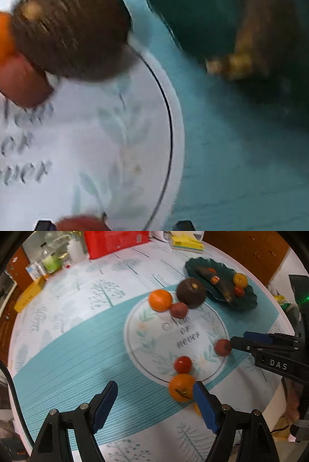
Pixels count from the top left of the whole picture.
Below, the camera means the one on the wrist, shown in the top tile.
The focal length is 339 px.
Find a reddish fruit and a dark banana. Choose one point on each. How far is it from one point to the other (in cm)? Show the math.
Reddish fruit: at (21, 82), depth ≈ 18.2 cm
Dark banana: at (264, 20), depth ≈ 16.1 cm
Gap across the image ≈ 13.7 cm
Depth gap = 18.2 − 16.1 = 2.1 cm
Distance = √(gap across the image² + depth gap²) = √(13.7² + 2.1²) = 13.9 cm
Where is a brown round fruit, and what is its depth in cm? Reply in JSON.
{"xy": [70, 26], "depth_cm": 15.4}
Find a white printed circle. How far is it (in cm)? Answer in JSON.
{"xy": [30, 148], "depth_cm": 19.2}
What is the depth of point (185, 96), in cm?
19.2
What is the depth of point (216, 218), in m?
0.163
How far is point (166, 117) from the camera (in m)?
0.188
